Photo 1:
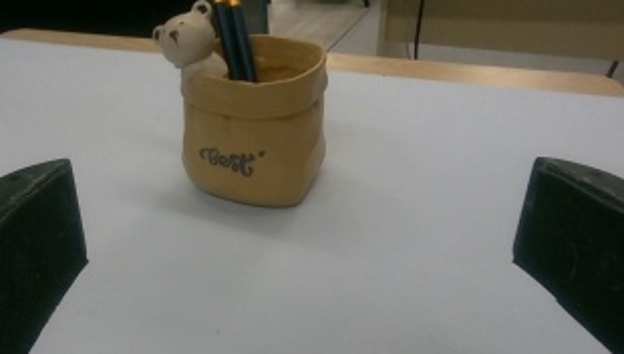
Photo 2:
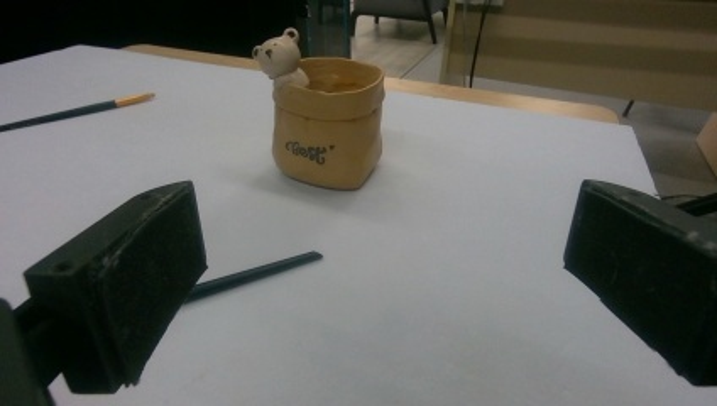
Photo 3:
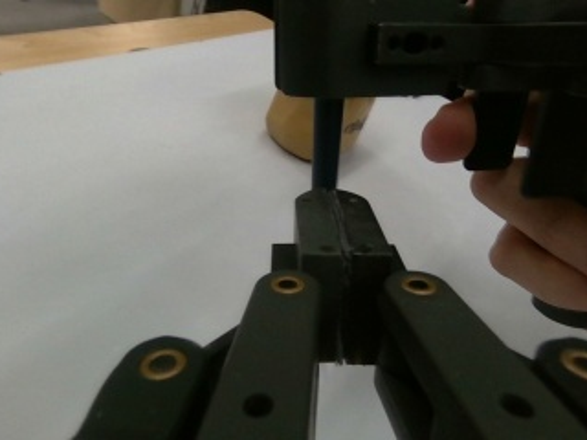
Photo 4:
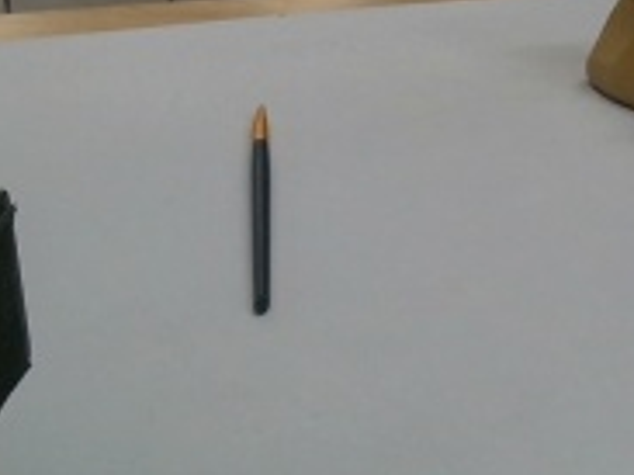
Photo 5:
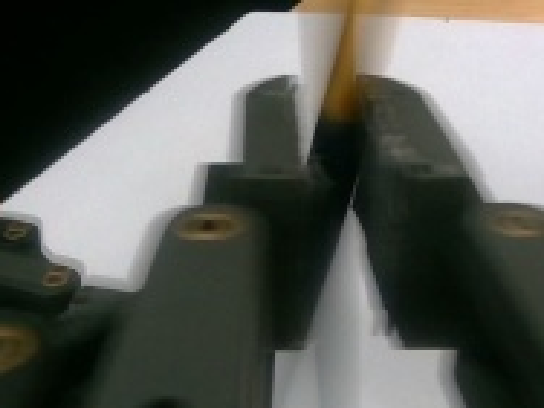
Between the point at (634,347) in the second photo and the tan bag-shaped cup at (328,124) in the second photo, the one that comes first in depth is the point at (634,347) in the second photo.
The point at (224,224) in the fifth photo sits 2.8 inches from the camera.
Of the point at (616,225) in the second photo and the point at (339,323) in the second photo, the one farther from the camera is the point at (339,323) in the second photo.
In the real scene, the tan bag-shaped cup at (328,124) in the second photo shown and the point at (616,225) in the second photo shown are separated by 7.5 inches, point to point.
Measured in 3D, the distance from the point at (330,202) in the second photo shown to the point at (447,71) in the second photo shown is 57.4 inches.
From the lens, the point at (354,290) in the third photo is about 3.2 inches away.
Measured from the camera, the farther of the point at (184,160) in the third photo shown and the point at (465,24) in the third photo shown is the point at (184,160) in the third photo shown.
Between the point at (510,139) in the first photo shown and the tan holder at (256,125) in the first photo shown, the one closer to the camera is the tan holder at (256,125) in the first photo shown.
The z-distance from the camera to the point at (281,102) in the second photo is 9.8 inches.
